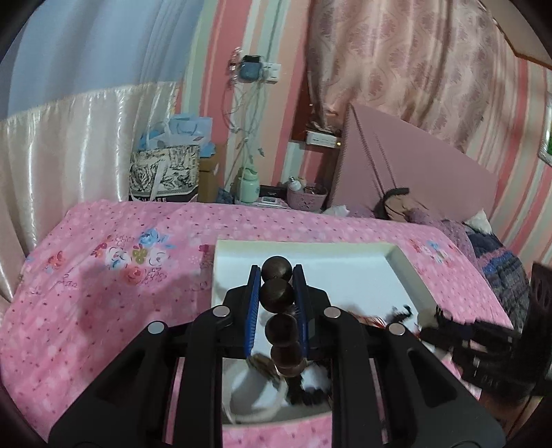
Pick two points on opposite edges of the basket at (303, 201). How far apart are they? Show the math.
True size ≈ 19.1 cm
Edge pixels: (287, 195), (325, 198)
Size in pixels = √((325 - 287)² + (198 - 195)²) = 38 px
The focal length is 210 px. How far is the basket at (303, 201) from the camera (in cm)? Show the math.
Depth = focal length × true size / size in pixels = 210 × 19.1 / 38 = 105.6 cm
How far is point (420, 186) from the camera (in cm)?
106.4
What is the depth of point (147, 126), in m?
0.61
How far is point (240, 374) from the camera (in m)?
0.18
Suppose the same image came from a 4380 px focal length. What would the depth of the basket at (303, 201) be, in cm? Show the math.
Depth = focal length × true size / size in pixels = 4380 × 19.1 / 38 = 2201.5 cm
